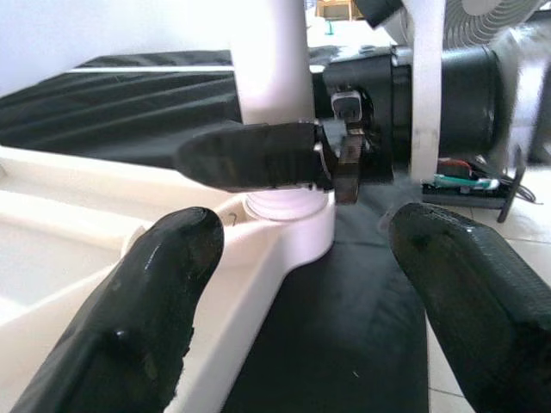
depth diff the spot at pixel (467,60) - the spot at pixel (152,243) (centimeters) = 5
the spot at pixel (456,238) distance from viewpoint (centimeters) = 7
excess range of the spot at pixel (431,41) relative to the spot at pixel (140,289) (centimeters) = 5
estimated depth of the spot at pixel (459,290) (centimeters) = 7
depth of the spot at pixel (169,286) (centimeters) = 7
